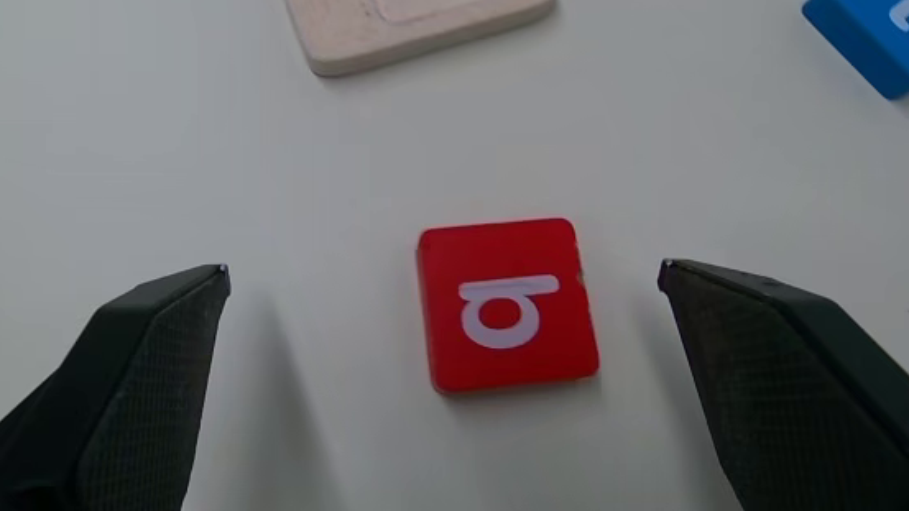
What's the 3D distance the blue block seen at (863, 10) to the red block seen at (502, 285)?
Answer:
~10.7 centimetres
How wide is the red block seen at (502, 285) from the gripper's point of view?
Answer:
~2.9 centimetres
Out of the blue block seen at (863, 10) and the red block seen at (502, 285), which one is the farther away?
Answer:
the blue block
